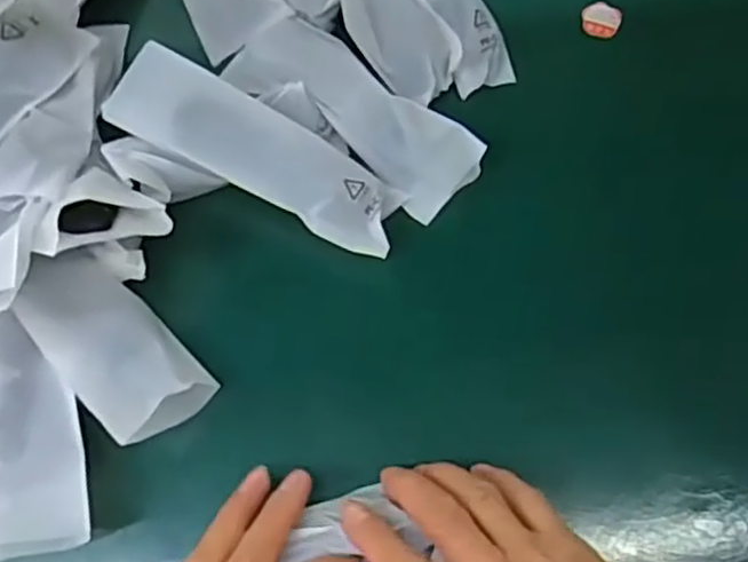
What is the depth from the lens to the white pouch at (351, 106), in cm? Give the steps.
Edge pixels: (253, 38), (460, 189)
True size across the line of sight ≈ 14.1 cm
Size in pixels = sqrt((460 - 253)^2 + (189 - 38)^2) = 256 px
Focal length ≈ 750 px
Depth = focal length * true size / size in pixels = 750 * 14.1 / 256 = 41.3 cm
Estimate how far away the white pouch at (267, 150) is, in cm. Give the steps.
Edge pixels: (112, 92), (388, 241)
True size across the line of sight ≈ 16.2 cm
Size in pixels = sqrt((388 - 112)^2 + (241 - 92)^2) = 314 px
Depth = focal length * true size / size in pixels = 750 * 16.2 / 314 = 38.7 cm
